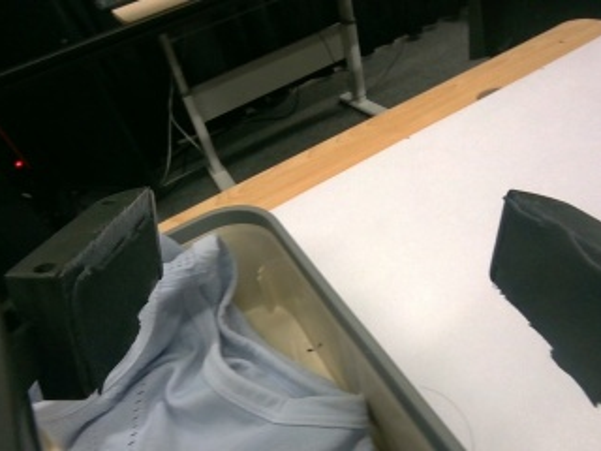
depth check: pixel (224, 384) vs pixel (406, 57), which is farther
Pixel (406, 57).
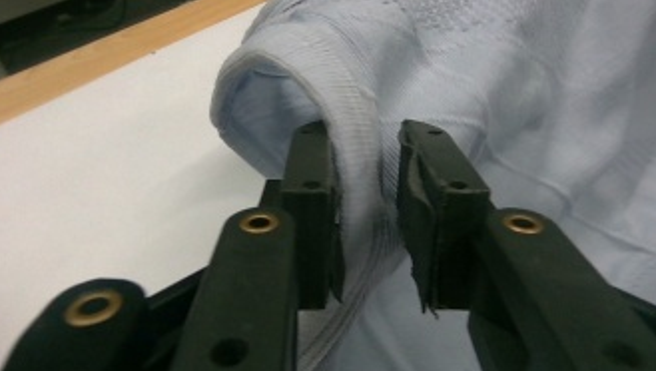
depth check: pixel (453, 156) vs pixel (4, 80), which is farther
Pixel (4, 80).
